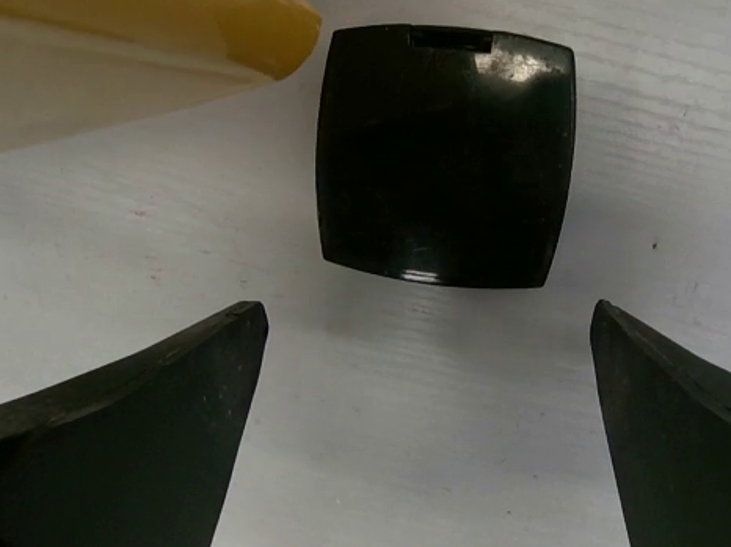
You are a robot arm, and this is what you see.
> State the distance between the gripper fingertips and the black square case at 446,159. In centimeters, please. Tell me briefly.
Roughly 4.1 centimeters.
